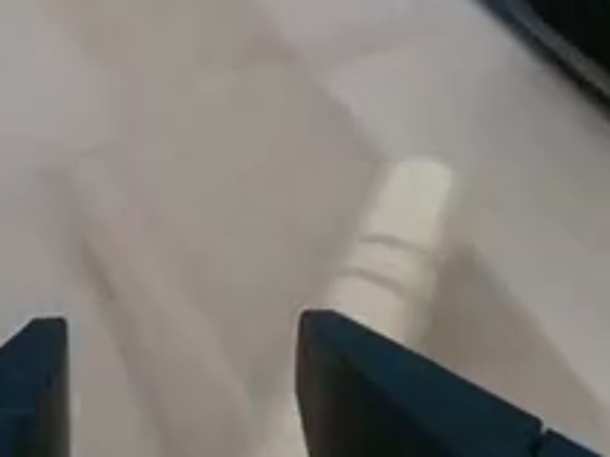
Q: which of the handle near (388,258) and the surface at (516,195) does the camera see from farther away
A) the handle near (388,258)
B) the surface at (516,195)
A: B) the surface at (516,195)
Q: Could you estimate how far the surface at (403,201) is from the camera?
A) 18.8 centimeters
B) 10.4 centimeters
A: A) 18.8 centimeters
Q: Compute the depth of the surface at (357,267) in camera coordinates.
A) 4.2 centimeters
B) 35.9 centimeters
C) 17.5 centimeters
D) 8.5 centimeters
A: C) 17.5 centimeters
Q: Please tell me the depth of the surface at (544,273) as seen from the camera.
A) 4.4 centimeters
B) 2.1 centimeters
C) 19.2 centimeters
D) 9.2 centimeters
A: C) 19.2 centimeters
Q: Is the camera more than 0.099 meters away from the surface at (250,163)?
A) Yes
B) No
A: A) Yes
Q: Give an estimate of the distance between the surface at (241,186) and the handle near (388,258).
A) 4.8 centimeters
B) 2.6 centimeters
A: A) 4.8 centimeters
